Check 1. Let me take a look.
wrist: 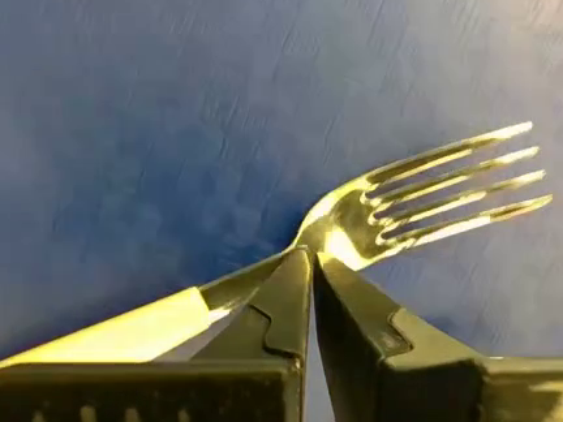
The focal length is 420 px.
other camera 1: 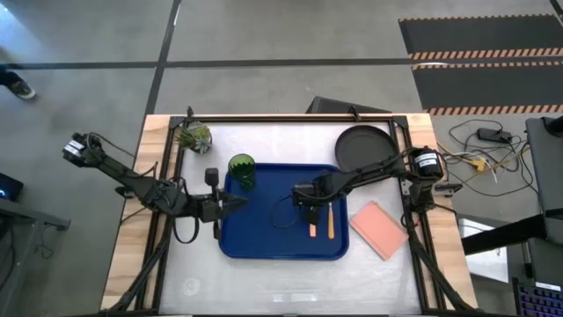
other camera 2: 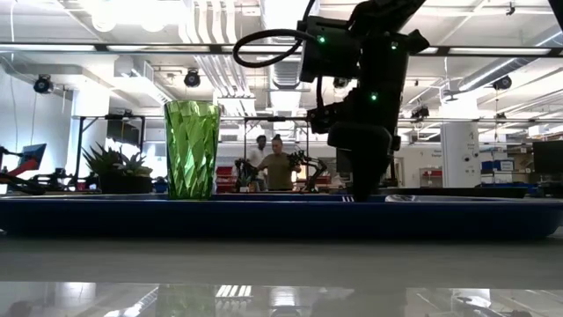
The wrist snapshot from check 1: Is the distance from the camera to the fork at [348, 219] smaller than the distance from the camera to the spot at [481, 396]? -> No
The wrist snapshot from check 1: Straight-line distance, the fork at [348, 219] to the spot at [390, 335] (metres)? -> About 0.064m
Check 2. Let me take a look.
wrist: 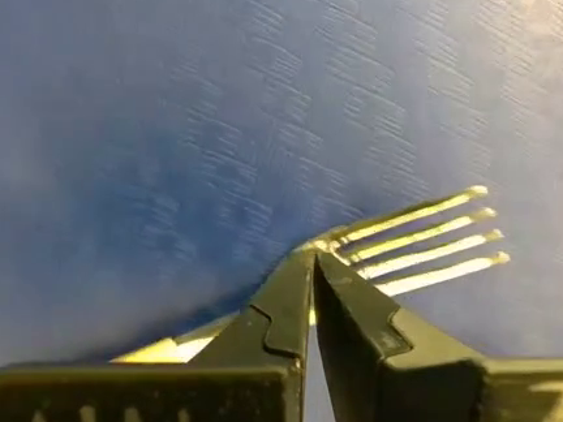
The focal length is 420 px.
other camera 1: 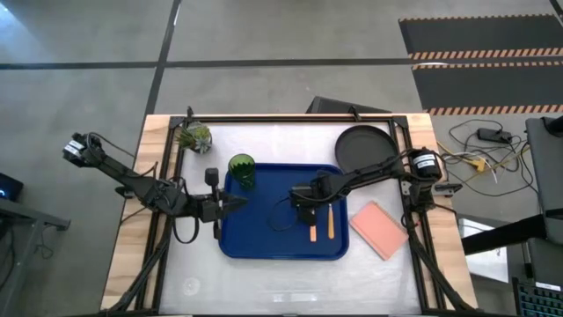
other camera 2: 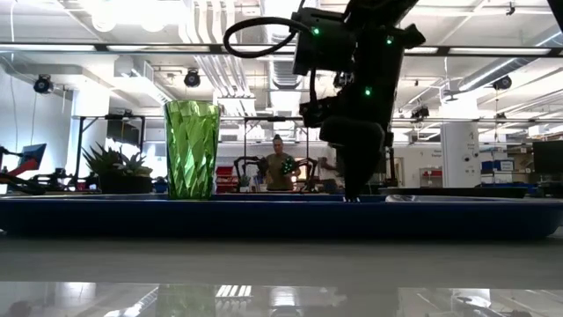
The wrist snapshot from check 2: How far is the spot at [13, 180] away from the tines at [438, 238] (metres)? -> About 0.131m
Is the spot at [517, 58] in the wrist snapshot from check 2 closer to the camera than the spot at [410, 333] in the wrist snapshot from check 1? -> No
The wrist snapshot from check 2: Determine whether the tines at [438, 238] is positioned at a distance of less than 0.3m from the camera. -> Yes
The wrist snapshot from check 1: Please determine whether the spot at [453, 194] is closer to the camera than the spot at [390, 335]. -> No
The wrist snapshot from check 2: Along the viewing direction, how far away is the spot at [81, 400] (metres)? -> About 0.035m
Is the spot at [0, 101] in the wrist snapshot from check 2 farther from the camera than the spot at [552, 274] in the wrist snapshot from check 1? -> No
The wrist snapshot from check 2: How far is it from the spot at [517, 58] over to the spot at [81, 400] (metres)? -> About 0.153m
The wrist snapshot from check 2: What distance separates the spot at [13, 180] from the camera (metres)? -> About 0.120m
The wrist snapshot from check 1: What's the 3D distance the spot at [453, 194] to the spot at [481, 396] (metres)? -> About 0.106m
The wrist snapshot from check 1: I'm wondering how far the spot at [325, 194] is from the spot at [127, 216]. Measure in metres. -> About 0.058m
